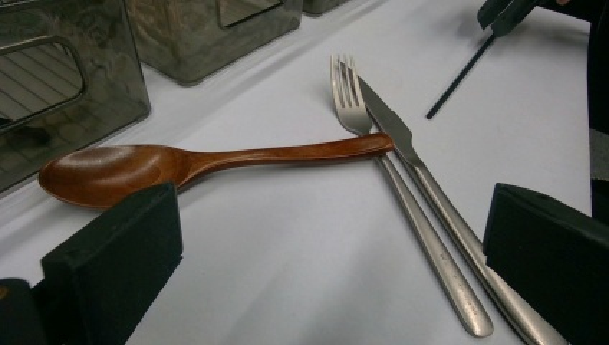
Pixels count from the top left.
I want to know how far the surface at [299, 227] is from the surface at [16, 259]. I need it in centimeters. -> 12 centimeters
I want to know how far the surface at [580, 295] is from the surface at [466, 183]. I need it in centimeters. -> 14 centimeters
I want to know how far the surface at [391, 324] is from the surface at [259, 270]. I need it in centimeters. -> 6 centimeters
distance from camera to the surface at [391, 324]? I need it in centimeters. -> 13 centimeters
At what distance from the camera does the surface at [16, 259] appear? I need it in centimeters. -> 13 centimeters
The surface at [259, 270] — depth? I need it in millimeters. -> 143 millimeters
